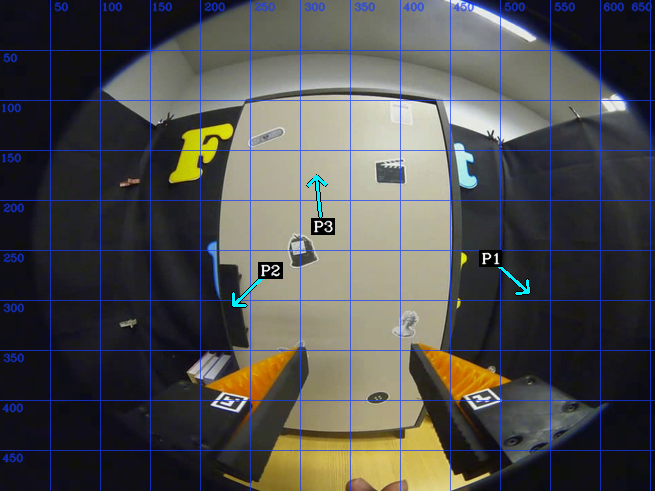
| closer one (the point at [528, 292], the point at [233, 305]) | The point at [233, 305] |
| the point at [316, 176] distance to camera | 29.2 centimetres |
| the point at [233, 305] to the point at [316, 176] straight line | 24.6 centimetres |
